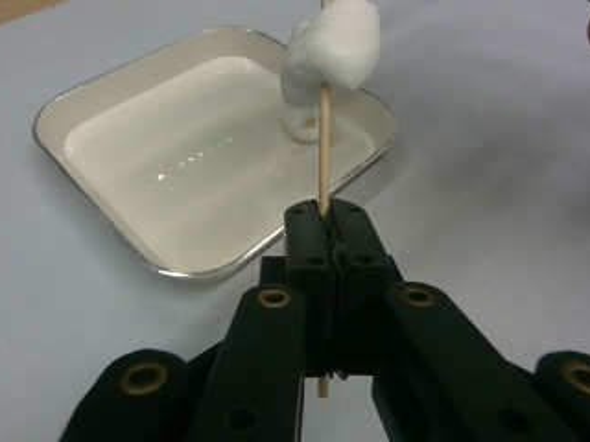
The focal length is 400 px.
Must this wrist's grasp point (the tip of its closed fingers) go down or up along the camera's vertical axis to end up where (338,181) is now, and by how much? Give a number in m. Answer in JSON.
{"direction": "up", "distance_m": 0.027}

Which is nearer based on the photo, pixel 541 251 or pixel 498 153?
pixel 541 251

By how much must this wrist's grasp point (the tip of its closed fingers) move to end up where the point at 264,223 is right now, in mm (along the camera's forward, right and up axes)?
(78, -21, 6)

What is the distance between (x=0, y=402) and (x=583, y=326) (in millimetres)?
230

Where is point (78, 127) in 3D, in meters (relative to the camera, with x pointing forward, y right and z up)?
(0.226, -0.125, 0.054)

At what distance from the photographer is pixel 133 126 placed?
0.230m

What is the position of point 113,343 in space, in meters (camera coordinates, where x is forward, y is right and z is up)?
(0.156, -0.072, -0.049)

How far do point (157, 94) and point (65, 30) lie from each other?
0.389ft

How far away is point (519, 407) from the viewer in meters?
0.050

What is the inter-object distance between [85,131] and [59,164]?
4.7 cm

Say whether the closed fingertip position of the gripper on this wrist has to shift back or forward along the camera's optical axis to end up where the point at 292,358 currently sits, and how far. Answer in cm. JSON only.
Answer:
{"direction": "back", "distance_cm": 5.5}

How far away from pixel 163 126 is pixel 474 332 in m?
0.210

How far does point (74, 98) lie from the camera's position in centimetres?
22.2

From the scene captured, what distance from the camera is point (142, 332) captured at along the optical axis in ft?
0.524

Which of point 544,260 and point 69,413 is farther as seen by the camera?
point 544,260

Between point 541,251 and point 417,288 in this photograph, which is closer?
point 417,288

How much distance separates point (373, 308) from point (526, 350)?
0.384 ft

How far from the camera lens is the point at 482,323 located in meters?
0.168

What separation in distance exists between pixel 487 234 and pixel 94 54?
0.910ft

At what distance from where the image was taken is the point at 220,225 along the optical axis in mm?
191

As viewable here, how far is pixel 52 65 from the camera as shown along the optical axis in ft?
0.879

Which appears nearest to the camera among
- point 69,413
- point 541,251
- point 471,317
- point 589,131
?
point 69,413

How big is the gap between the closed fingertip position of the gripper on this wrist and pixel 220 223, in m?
0.088

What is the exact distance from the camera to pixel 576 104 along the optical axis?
25.8 cm

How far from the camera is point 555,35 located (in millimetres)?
307

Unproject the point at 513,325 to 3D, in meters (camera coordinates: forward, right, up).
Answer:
(0.168, 0.090, -0.043)

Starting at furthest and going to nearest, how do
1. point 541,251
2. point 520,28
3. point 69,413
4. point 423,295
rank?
point 520,28 → point 541,251 → point 69,413 → point 423,295
